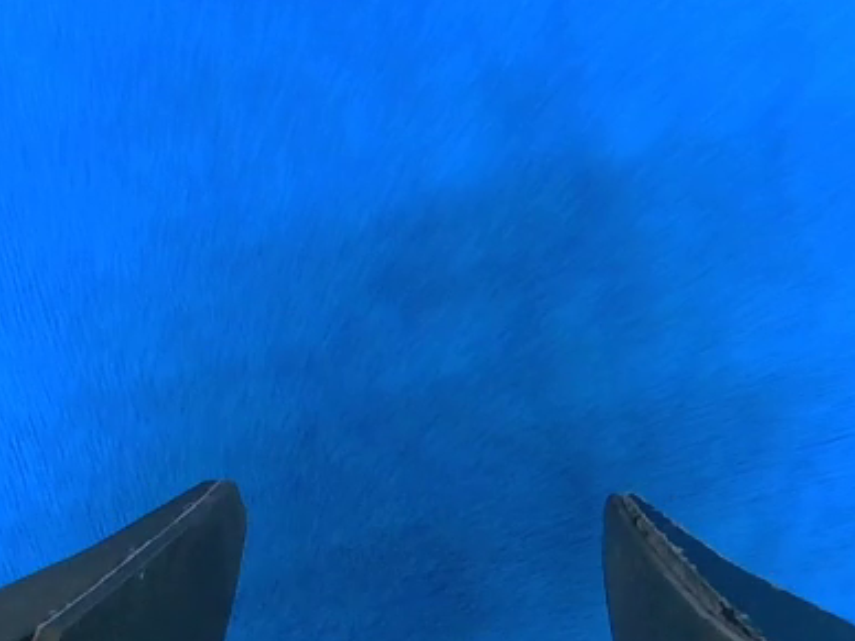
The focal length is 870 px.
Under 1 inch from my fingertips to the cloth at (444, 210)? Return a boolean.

false

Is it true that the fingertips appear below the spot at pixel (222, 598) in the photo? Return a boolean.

false

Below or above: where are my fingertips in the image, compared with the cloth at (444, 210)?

below

